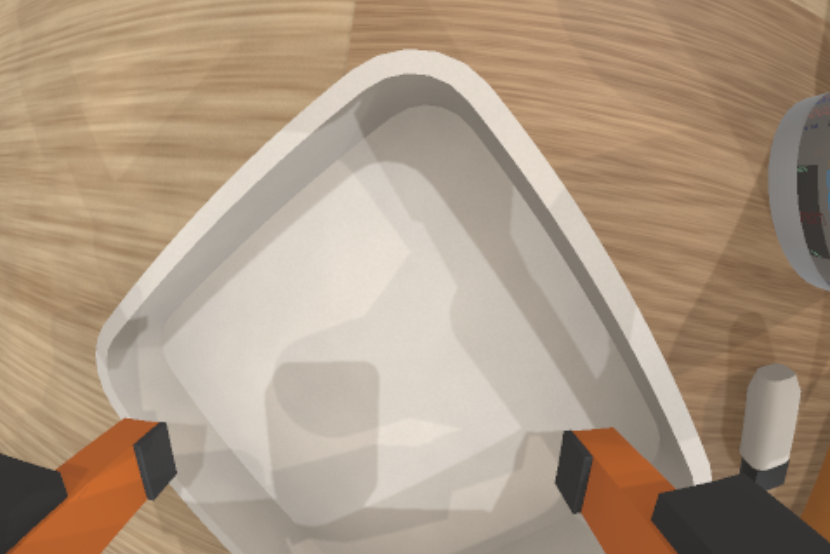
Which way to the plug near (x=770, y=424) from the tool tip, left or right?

right

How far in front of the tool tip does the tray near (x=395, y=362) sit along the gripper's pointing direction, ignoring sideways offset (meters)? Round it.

0.03 m

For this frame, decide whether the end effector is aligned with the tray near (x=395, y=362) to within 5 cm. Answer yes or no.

yes

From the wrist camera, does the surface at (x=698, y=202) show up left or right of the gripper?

right

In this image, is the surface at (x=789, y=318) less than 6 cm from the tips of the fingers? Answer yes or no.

no

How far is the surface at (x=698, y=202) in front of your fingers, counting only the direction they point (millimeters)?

11 mm

